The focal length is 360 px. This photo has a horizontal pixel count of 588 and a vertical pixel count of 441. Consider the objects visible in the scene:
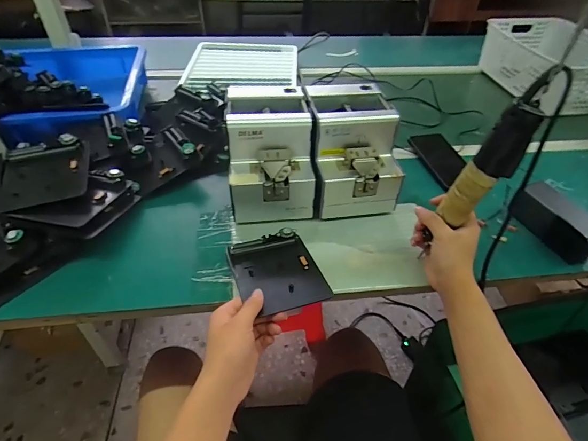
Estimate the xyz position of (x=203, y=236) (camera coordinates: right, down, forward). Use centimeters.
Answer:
(-13.4, 2.4, 54.3)

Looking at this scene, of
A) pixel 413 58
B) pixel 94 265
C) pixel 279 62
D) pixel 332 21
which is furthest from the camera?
pixel 332 21

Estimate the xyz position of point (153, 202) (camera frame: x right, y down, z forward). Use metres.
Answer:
(-0.237, -0.031, 0.615)

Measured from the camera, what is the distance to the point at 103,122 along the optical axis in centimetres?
65.0

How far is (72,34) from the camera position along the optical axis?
38.20 inches

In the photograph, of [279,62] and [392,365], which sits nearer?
[279,62]

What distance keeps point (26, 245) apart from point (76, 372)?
88.7cm

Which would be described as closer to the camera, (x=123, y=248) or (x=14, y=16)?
(x=123, y=248)

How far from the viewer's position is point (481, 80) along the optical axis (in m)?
1.119

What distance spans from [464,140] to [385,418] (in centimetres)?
59.4

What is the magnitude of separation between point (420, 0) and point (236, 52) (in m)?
1.589

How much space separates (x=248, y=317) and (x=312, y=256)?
0.150 m

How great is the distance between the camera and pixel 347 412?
57.3 centimetres

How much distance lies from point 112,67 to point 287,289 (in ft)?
2.752

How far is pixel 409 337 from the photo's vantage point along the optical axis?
123.7 cm

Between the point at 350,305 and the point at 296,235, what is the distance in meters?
0.898

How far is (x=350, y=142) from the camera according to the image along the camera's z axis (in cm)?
55.1

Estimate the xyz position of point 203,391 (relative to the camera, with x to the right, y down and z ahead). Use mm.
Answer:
(-85, 161, 344)

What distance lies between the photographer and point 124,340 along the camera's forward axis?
125.3 centimetres

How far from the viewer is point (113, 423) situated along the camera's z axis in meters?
1.053

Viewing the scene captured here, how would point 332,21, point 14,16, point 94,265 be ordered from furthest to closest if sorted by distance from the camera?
point 14,16 → point 332,21 → point 94,265

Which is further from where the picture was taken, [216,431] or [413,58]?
[413,58]

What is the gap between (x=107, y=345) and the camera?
1066 millimetres
